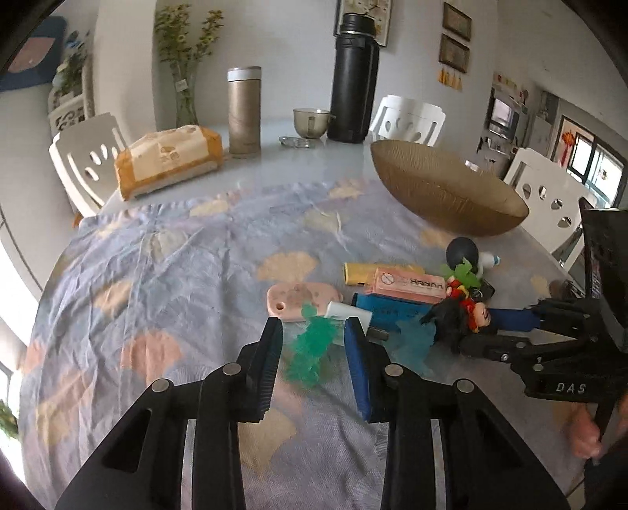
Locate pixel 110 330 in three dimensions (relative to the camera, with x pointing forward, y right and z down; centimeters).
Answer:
(14.4, -17.0, 5.8)

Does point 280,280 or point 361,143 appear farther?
point 361,143

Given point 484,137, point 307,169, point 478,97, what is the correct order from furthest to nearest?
point 484,137, point 478,97, point 307,169

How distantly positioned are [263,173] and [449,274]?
0.328m

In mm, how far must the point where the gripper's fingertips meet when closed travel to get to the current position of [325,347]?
21

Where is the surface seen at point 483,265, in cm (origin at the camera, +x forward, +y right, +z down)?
(22.2, 19.4, 0.4)

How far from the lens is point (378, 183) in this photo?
1.271 feet

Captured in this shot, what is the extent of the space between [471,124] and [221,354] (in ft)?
6.025

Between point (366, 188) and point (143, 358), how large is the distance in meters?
0.364

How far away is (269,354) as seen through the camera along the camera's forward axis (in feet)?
0.292

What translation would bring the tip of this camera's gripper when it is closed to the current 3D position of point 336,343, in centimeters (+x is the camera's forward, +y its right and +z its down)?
(1.3, 1.6, 1.5)

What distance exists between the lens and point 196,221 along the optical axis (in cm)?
26.5

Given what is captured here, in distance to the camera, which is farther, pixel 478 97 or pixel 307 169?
pixel 478 97

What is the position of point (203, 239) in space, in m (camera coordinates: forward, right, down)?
(0.240, -0.116, -0.025)

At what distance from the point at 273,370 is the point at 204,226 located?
219mm

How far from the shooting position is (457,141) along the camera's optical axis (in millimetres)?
1244

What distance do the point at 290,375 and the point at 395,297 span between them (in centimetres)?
8.7

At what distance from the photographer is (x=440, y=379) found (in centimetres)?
14.4

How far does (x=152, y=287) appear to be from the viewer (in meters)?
0.185

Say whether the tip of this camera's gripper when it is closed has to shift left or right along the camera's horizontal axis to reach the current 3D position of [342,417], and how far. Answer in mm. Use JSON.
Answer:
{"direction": "right", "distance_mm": 19}

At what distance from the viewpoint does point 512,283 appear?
8.87 inches

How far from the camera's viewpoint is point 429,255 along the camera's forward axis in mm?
253

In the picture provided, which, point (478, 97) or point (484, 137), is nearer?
point (478, 97)

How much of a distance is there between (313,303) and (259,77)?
1.464 feet

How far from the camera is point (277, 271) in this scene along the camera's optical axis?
0.708 feet

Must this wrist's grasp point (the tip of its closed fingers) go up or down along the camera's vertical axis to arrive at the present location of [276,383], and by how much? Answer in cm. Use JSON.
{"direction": "down", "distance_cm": 4.3}

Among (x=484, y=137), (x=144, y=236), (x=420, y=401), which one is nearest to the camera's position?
(x=420, y=401)
